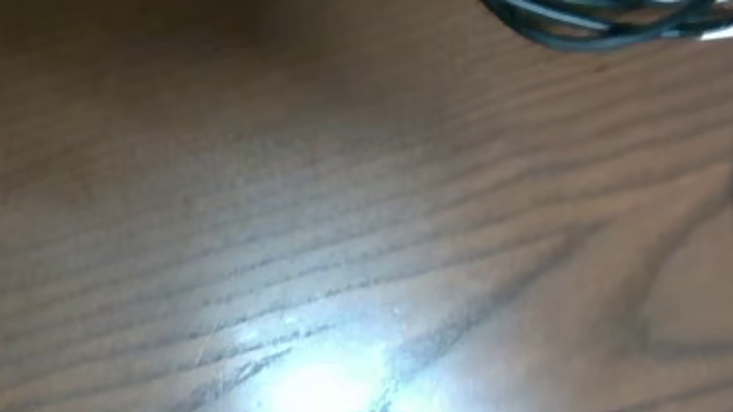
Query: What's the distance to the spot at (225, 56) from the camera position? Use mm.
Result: 186 mm
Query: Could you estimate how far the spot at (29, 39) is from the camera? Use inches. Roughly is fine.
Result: 7 in
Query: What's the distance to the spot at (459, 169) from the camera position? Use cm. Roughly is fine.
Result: 21 cm
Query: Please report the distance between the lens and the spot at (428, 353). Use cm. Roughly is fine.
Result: 22 cm
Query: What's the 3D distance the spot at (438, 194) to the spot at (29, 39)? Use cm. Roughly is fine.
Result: 13 cm
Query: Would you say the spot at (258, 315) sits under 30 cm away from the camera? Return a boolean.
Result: true
